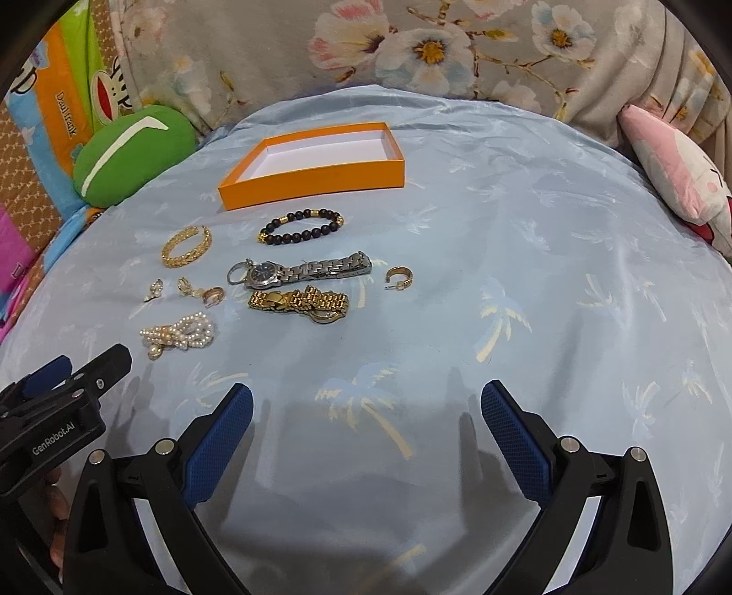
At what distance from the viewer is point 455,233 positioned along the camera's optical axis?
0.709 ft

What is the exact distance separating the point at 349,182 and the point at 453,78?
1.545 ft

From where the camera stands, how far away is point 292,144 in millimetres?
410

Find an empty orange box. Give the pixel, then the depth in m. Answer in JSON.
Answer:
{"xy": [320, 180], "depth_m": 0.270}

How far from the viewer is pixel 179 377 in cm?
14.3

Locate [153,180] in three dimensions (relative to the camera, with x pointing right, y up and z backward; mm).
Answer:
(-490, 293, -458)

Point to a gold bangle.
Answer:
(186, 247)

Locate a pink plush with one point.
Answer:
(677, 170)

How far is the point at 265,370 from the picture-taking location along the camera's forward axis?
146 millimetres

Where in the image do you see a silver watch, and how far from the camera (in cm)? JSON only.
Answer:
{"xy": [304, 270], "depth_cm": 19.3}

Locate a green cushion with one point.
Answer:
(133, 151)

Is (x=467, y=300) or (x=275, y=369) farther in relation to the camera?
(x=467, y=300)

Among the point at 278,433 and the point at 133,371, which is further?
the point at 133,371

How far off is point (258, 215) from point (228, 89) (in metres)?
0.54

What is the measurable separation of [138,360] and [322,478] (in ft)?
0.52

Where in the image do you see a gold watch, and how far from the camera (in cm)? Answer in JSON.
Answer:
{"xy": [300, 302], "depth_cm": 17.0}

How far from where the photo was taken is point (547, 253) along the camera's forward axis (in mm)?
194

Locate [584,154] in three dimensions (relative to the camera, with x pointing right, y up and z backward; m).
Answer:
(0.426, 0.302, -0.373)

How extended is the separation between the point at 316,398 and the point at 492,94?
2.343 feet

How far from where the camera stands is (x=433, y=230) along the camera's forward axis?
0.22m

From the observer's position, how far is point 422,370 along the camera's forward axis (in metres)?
0.14

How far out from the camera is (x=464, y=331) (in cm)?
15.4

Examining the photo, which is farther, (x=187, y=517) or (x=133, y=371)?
(x=133, y=371)
